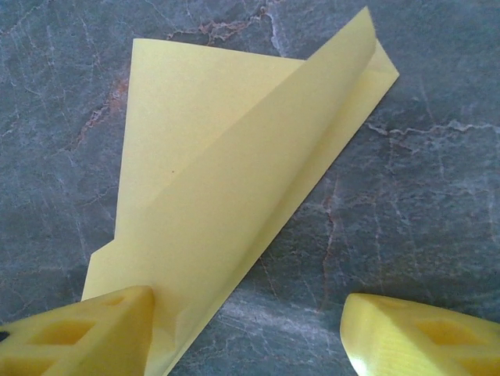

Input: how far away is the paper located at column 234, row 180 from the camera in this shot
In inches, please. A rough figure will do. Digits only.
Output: 4
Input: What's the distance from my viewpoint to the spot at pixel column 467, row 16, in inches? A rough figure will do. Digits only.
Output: 3
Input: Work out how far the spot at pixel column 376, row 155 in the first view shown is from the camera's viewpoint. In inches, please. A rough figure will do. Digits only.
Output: 3
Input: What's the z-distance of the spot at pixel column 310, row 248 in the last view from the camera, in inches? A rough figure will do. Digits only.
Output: 4
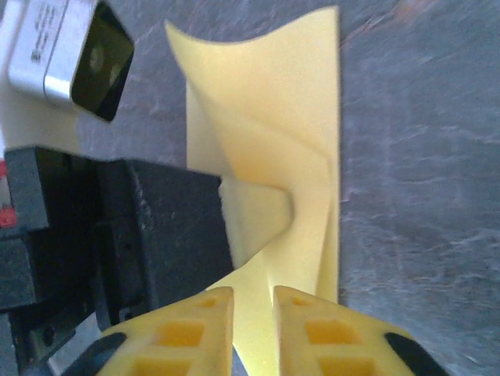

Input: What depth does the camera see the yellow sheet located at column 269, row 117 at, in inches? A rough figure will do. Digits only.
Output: 6
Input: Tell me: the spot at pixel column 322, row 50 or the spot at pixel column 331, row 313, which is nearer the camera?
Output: spot at pixel column 331, row 313
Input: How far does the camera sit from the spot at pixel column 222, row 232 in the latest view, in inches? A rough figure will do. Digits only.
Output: 4
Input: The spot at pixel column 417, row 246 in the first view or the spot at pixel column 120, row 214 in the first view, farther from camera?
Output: spot at pixel column 120, row 214 in the first view
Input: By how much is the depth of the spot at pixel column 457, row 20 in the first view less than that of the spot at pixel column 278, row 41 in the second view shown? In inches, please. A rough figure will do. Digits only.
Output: 3
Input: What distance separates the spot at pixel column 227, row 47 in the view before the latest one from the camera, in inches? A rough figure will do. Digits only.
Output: 4
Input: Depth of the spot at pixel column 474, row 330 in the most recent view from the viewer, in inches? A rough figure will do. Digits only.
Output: 4
